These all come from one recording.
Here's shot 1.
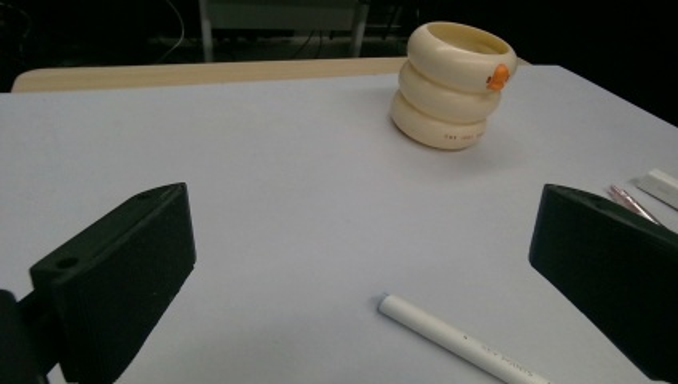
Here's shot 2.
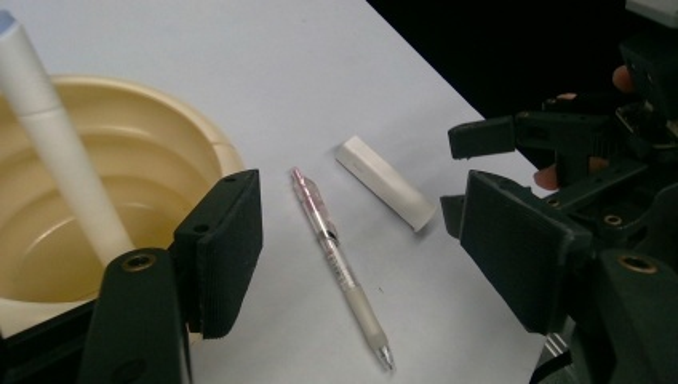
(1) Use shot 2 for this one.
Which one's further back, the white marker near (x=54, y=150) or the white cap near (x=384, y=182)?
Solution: The white cap
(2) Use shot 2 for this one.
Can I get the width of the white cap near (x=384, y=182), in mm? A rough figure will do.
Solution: 25 millimeters
